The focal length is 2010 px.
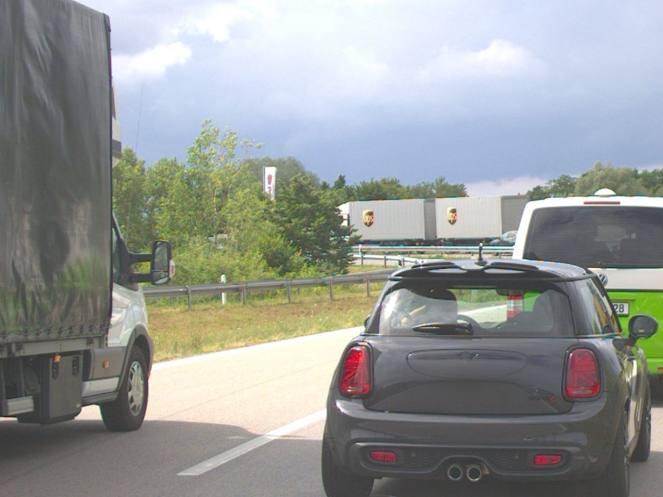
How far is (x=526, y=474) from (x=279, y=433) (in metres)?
5.30

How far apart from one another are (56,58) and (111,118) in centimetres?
202

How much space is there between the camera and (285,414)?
17776 mm

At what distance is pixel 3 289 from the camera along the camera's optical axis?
1247cm

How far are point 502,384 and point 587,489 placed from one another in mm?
740

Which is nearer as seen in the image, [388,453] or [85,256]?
[388,453]

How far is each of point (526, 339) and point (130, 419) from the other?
5.44 metres

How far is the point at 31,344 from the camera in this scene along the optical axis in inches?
508

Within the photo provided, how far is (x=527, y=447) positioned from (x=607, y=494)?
56cm

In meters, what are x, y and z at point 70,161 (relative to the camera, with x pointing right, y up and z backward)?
(-1.72, 0.57, -13.35)

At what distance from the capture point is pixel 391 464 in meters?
10.9

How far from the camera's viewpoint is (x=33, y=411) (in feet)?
44.2

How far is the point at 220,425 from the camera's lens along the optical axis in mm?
16689

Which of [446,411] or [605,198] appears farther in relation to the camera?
[605,198]

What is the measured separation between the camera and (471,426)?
10.9 metres

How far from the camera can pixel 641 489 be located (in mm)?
12366

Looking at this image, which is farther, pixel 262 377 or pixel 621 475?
pixel 262 377

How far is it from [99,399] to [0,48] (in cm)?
355

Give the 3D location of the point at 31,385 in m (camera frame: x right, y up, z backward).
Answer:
(-1.99, -0.90, -13.40)

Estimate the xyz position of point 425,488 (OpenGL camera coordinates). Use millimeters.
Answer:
(583, -1475, -12390)

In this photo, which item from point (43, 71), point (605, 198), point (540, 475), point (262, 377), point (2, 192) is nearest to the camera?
point (540, 475)

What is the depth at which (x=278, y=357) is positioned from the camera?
85.7ft

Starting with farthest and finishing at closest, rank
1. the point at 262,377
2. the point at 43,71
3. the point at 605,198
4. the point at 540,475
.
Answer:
the point at 262,377 > the point at 605,198 > the point at 43,71 > the point at 540,475
